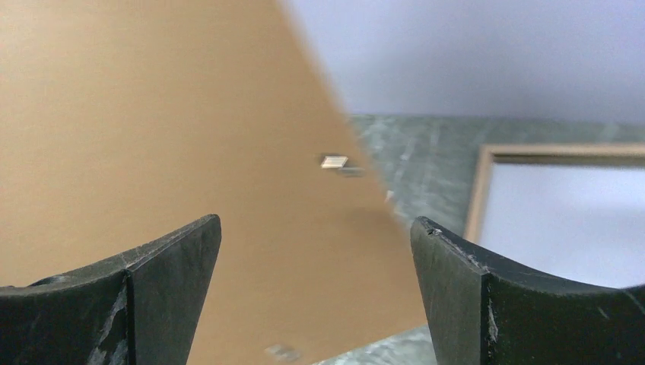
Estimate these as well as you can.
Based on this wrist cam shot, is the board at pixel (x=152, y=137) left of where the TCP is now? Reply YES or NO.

YES

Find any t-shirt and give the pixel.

not in the image

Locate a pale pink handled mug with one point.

no pale pink handled mug in view

